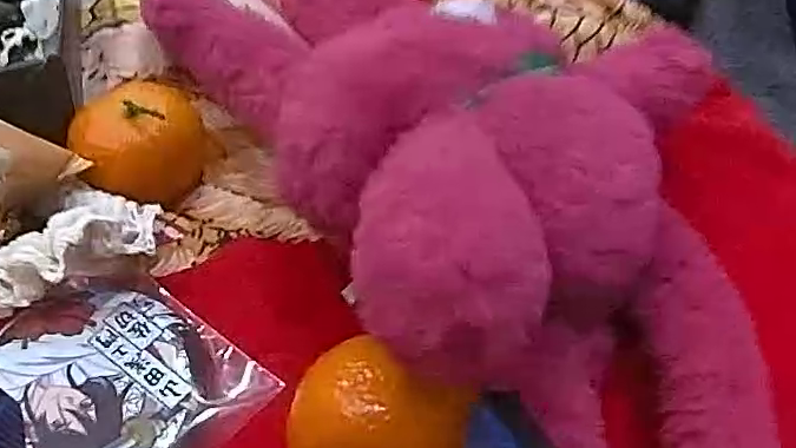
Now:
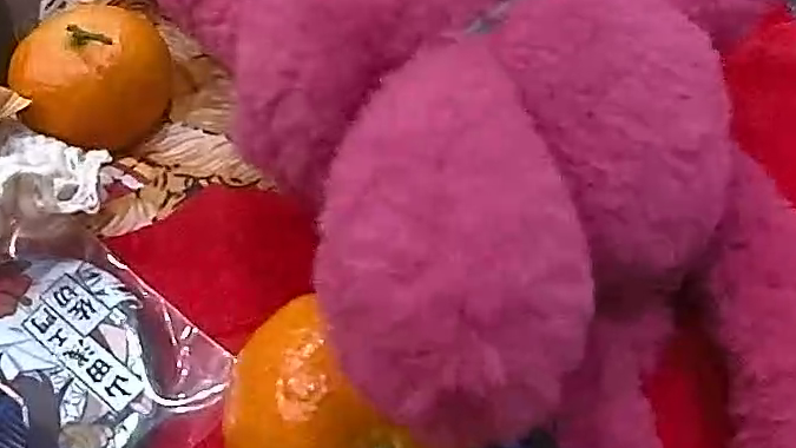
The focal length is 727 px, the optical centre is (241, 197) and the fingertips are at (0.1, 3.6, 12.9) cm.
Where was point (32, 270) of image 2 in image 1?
[95, 299]
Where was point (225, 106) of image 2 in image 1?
[255, 167]
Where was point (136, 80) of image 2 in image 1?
[178, 147]
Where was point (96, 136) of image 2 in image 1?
[145, 193]
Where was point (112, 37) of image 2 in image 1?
[160, 111]
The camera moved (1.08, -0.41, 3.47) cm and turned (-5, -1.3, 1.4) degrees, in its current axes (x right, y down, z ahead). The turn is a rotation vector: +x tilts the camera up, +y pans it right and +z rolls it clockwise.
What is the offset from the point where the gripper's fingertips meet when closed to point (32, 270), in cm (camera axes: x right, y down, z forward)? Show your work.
In image 1: (95, 299)
Lens distortion: small
Corrected for the turn = (95, 299) rotated by (5, 1.3, -1.4) degrees = (115, 238)
Shift in x = 115 - 32 = 83 px
Pixels from centre = 115 - 241 = -126 px
Depth = (focal length * move right - pixels from centre * move ahead) / shift = (727 * 1.08 - (-126) * 3.47) / 83 = (785.16 - (-437.22)) / 83 = 1222.38 / 83 = 14.7 cm
Right of the camera: about -4.4 cm
Down from the camera: about 1.5 cm
From the fingertips = (right, down, depth) - fingertips = (-4.4, 1.5, 14.7) - (0.1, 3.6, 12.9) = (-4.5, -2.1, 1.8) cm
Is that point where the fingertips would close? no
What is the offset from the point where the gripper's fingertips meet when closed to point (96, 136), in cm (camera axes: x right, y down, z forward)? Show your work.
In image 1: (145, 193)
Lens distortion: small
Corrected for the turn = (145, 193) rotated by (5, 1.3, -1.4) degrees = (161, 132)
Shift in x = 161 - 96 = 65 px
Pixels from centre = 161 - 241 = -80 px
Depth = (focal length * move right - pixels from centre * move ahead) / shift = (727 * 1.08 - (-80) * 3.47) / 65 = (785.16 - (-277.6)) / 65 = 1062.76 / 65 = 16.4 cm
Right of the camera = (x - centre x) * depth / focal length = (96 - 241) * 16.4 / 727 = -3.3 cm
Down from the camera = (y - centre y) * depth / focal length = (136 - 197) * 16.4 / 727 = -1.4 cm
From the fingertips = (right, down, depth) - fingertips = (-3.3, -1.4, 16.4) - (0.1, 3.6, 12.9) = (-3.4, -5.0, 3.5) cm
Is that point where the fingertips would close? no
